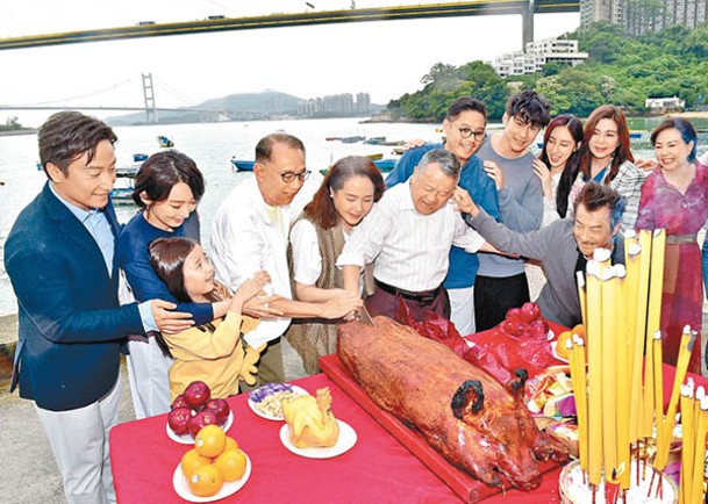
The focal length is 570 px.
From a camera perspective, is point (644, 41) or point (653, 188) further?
point (644, 41)

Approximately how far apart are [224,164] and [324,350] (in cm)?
489

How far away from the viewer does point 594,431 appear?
2.60 ft

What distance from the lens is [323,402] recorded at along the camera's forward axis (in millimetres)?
1438

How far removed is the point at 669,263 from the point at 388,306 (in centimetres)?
143

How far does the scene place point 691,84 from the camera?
3619 mm

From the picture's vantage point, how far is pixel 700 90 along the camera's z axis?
3.55m

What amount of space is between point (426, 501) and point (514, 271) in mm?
1784

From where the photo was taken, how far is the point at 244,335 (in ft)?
7.25

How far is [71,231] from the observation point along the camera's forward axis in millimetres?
1707

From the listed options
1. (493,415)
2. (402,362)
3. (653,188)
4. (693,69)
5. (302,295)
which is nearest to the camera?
(493,415)

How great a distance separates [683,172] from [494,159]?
0.88 m

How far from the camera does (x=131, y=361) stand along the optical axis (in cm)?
219

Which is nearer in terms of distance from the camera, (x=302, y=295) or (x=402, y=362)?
(x=402, y=362)

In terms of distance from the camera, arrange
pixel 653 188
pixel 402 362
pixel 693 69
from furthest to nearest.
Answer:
pixel 693 69 → pixel 653 188 → pixel 402 362

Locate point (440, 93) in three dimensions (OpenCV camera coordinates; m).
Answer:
(0.57, -1.06, 3.77)

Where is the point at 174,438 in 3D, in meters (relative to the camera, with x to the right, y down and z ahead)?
(-0.46, 0.48, 1.45)

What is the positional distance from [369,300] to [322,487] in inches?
50.7

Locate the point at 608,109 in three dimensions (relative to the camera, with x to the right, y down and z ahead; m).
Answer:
(1.27, -0.71, 2.81)

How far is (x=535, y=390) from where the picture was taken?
63.2 inches

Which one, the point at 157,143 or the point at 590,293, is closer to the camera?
the point at 590,293

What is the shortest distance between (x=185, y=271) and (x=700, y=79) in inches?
138

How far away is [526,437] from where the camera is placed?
3.93ft
